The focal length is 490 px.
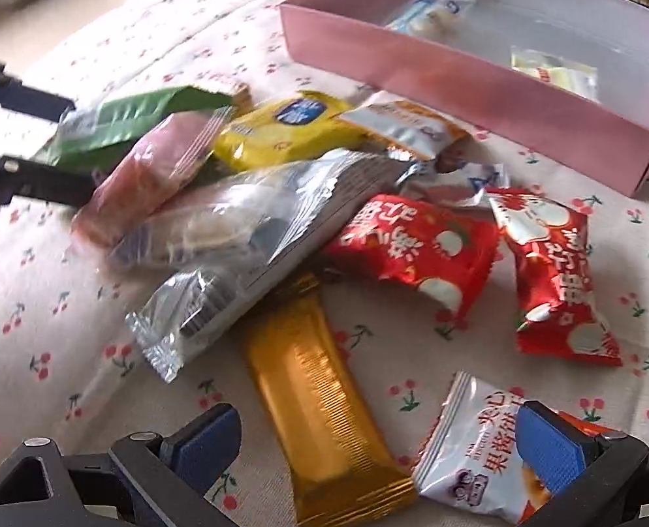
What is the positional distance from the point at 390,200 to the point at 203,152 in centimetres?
7.8

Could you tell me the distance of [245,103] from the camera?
28.1 cm

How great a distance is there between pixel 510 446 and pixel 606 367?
0.059m

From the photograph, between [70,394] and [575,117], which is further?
[575,117]

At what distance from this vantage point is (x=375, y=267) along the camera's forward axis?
0.608 ft

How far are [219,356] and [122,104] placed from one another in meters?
0.145

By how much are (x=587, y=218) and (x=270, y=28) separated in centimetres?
28.8

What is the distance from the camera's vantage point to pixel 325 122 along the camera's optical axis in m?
0.238

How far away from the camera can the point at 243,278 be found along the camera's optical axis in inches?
7.14

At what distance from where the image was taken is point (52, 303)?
0.710 feet

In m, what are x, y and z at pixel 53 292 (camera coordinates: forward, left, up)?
(0.221, 0.138, -0.013)

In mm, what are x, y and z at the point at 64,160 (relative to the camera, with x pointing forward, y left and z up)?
(232, 140, 56)

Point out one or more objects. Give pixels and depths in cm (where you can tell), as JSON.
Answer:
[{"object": "clear bag", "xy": [247, 234]}, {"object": "white packet", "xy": [476, 462], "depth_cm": 14.3}, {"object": "pink box", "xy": [469, 84], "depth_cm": 24.7}, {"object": "gold bar", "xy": [319, 404], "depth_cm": 16.2}]

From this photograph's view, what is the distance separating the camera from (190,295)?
18.1 cm

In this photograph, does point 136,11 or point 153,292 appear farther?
point 136,11

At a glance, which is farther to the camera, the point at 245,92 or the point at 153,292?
the point at 245,92

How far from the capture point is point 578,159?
23.2 cm

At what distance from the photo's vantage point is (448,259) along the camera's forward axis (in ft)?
0.583
